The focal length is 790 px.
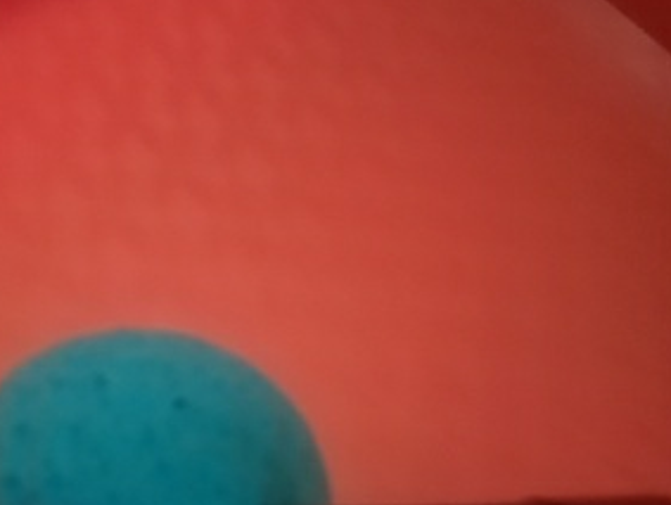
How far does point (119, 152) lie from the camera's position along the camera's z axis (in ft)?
0.336

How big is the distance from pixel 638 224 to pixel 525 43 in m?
0.031

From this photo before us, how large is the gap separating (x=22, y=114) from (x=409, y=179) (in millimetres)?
53

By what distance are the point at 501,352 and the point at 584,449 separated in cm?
1.5

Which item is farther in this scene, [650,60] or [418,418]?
[650,60]

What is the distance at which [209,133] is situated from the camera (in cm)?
10.7

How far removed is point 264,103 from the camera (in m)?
0.112

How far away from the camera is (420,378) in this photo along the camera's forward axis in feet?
0.328

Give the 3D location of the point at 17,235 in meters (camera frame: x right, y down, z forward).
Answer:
(-0.039, -0.003, 0.094)

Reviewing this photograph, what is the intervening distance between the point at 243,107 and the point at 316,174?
14mm

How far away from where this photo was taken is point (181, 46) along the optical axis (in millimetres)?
112

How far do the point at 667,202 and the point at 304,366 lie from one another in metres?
0.059

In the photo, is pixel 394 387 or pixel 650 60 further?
pixel 650 60

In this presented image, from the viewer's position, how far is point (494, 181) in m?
0.115

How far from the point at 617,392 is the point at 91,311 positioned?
0.067 meters

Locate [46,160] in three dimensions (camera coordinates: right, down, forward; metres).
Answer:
(-0.037, -0.013, 0.099)

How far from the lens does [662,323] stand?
0.369 feet

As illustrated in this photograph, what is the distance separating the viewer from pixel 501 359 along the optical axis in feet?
0.341

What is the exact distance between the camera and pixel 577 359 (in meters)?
0.107

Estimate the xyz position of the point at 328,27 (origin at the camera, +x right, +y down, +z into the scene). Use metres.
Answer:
(-0.001, -0.033, 0.120)

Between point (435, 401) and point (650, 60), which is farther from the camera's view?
point (650, 60)
